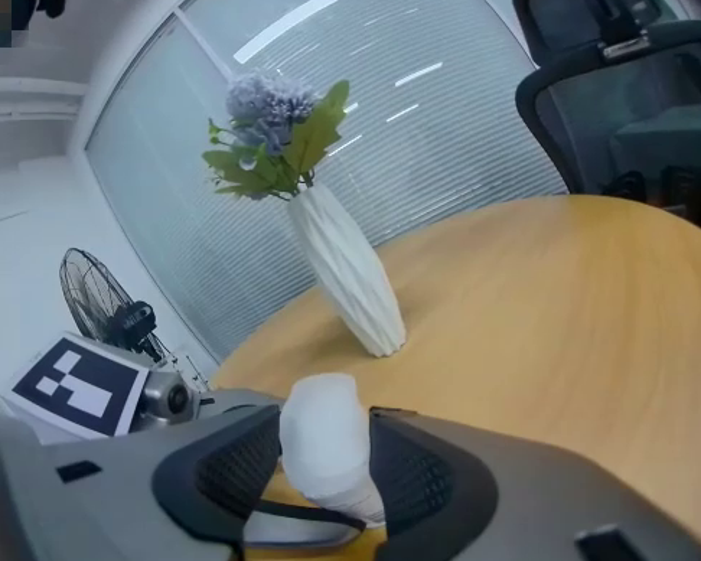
Now find how far the surface at (401, 339) is from the surface at (306, 375). I need it in cm. Digits only. 15.4
Find out if the surface at (377, 279) is farther than 52 cm from the camera nope
how far away is the surface at (232, 372) from the camera in this shot
I need it in cm. Digits only. 45.4
Find the depth of the surface at (306, 375). I need it in cm. Digits only. 30.4
Could you estimate how far the surface at (313, 335) is from the camera, in cm? Digits only. 42.4
how far is the surface at (232, 372) from the surface at (377, 279) in real life
I need it in cm. Digits only. 44.7
If you stretched a string from the surface at (293, 367) straight to the surface at (313, 335), how long would it be, in cm? Digits only. 9.1
